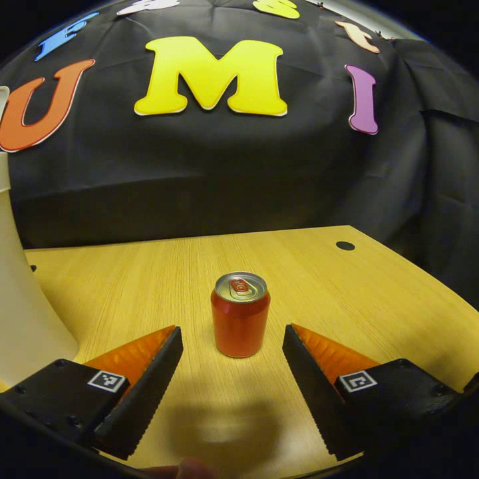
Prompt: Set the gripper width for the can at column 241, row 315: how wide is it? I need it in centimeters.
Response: Maybe 5.5 centimeters.

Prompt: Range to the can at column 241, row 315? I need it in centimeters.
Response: I'd say 18.8 centimeters.

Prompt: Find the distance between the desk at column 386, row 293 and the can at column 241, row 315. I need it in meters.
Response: About 0.330 meters, straight-line.

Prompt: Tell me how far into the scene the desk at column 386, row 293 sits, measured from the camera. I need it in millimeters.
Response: Around 339 millimeters.

